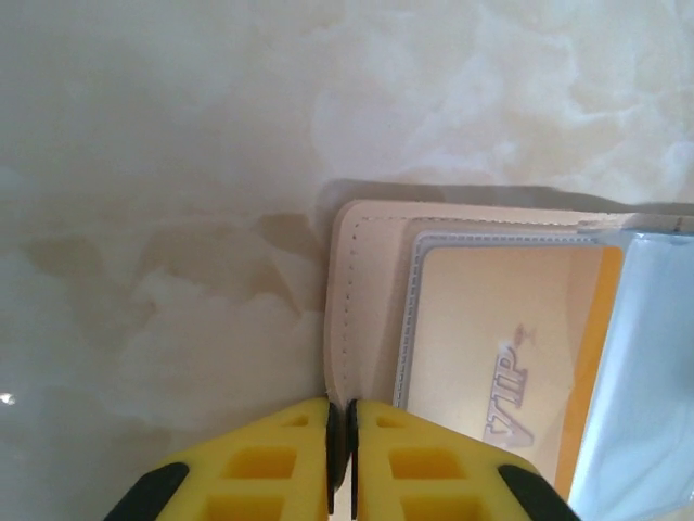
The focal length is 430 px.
Prompt: If you stretched a string from the spot at 501,90 straight to the orange-yellow credit card at pixel 510,325, how long would it be?
Response: 0.054 meters.

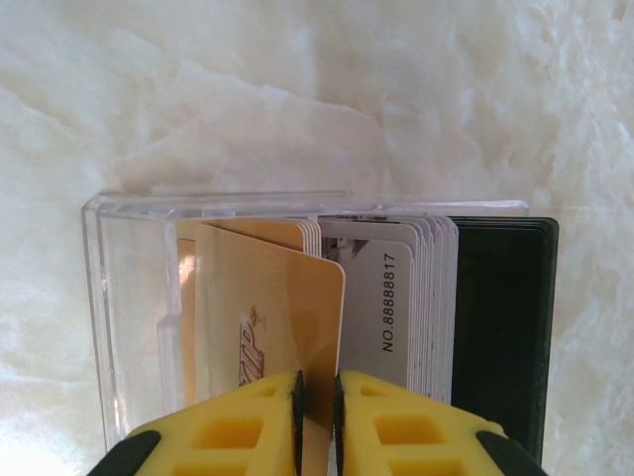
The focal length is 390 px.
Prompt: If you stretched a string from the spot at 380,17 straight to the spot at 504,161, how long would it be?
Response: 0.099 meters.

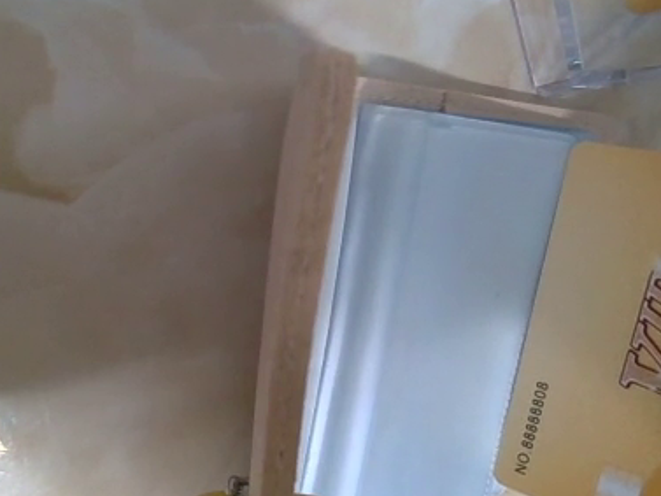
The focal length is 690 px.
Prompt: If you stretched a string from the orange-yellow credit card at pixel 619,354 straight to the spot at 584,381, how long would it be?
Response: 0.010 meters.

